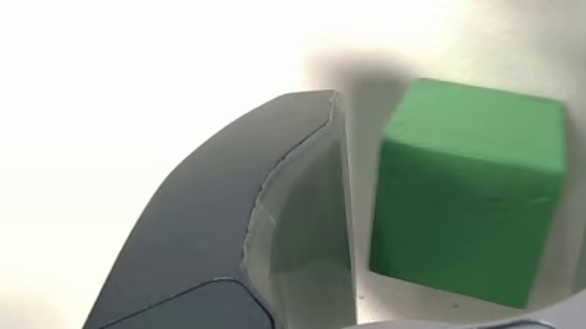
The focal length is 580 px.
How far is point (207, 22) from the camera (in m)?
0.175
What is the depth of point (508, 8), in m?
0.144
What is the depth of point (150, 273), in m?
0.077
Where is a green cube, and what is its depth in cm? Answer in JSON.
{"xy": [473, 156], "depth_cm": 12.3}
